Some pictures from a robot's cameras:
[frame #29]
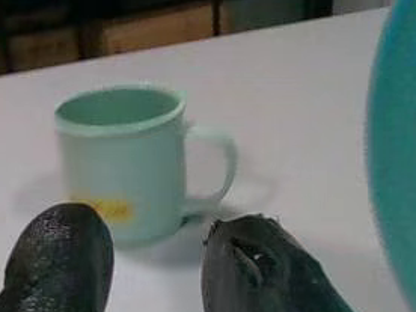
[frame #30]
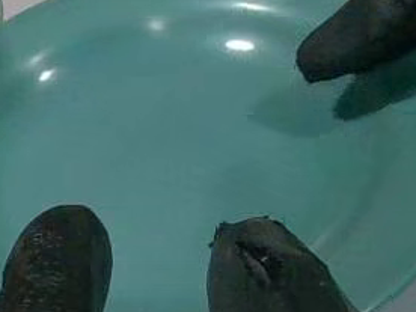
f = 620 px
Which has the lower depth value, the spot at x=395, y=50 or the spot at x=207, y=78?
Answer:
the spot at x=395, y=50
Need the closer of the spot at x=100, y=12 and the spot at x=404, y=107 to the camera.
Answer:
the spot at x=404, y=107
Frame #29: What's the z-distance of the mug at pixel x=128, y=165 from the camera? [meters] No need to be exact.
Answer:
0.35 metres
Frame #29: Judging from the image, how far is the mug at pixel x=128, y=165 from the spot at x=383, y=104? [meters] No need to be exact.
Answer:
0.18 metres
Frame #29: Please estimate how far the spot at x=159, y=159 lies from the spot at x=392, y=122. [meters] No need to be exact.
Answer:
0.18 metres
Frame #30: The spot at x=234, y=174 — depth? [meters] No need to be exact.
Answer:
0.24 metres
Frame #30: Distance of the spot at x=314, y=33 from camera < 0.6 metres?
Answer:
yes
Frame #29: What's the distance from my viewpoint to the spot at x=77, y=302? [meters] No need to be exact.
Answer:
0.07 metres
